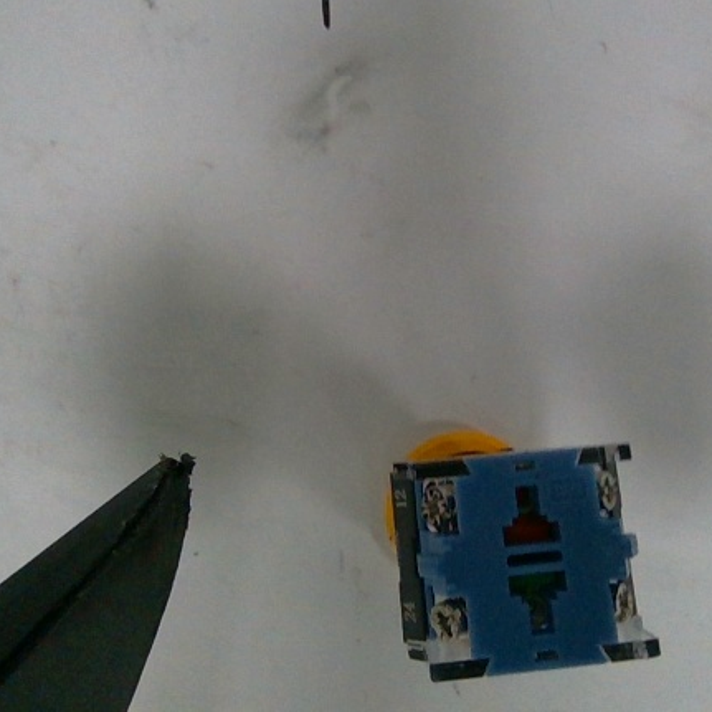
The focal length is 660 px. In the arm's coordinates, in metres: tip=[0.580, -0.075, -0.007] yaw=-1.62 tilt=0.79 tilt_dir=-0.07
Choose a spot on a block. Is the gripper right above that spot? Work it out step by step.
Block: at (527, 560)
Where the gripper would land: (448, 464)
Offset right in the image ≈ 0.011 m
Offset up in the image ≈ -0.013 m
Image right, in the arm's axes = (cos(yaw), sin(yaw)) = (cos(-1.62), sin(-1.62)) = (-0.049, -0.999)
Image up, in the arm's axes = (-sin(yaw), cos(yaw)) = (0.999, -0.049)
Move = offset right × image right + offset up × image up = 0.011 × (-0.049, -0.999) + (-0.013) × (0.999, -0.049) = (-0.014, -0.010) m
New position = tip + move = (0.580, -0.075) + (-0.014, -0.010) = (0.566, -0.085) m
Distance to move = √((-0.014)² + (-0.010)²) = 0.017 m
Lined up (within 0.02 m)? 0.017 < 0.02, so yes
